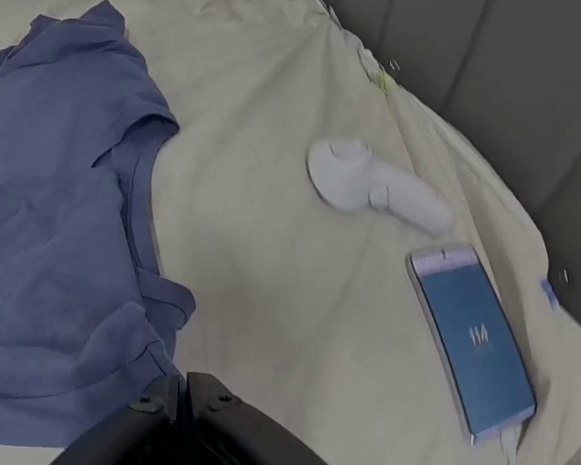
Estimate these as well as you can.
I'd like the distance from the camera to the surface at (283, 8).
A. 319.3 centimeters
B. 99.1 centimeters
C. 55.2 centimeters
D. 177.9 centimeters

C

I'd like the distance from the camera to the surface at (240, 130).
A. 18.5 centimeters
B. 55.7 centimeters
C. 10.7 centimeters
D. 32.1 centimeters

D

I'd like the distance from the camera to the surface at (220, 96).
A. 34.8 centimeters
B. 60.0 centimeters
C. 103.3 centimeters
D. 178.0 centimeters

A

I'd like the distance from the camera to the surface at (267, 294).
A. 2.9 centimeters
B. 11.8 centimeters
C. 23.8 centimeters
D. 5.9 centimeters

C

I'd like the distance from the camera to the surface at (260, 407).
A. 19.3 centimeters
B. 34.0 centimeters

A

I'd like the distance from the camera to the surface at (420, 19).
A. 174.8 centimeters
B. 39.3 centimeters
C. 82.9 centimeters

B

